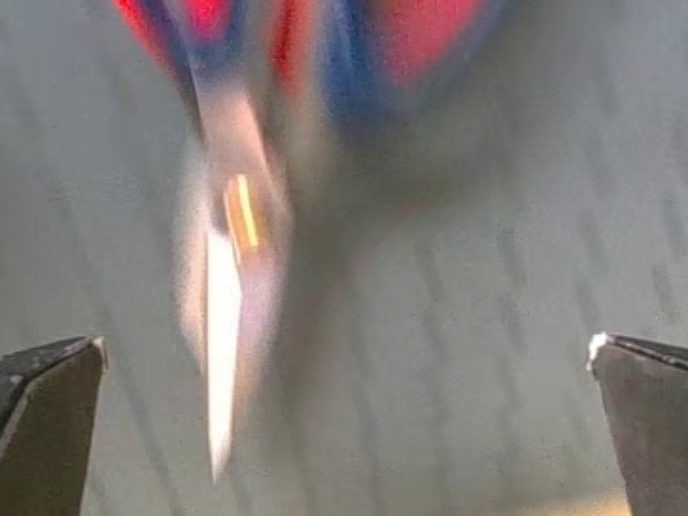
- depth at the spot at pixel x=515, y=63 (cm): 19.0
- depth at the spot at pixel x=467, y=95 (cm): 19.2
- depth at the spot at pixel x=127, y=201 (cm): 19.2
- depth at the spot at pixel x=586, y=42 (cm): 19.0
- depth at the spot at pixel x=171, y=154 (cm): 18.6
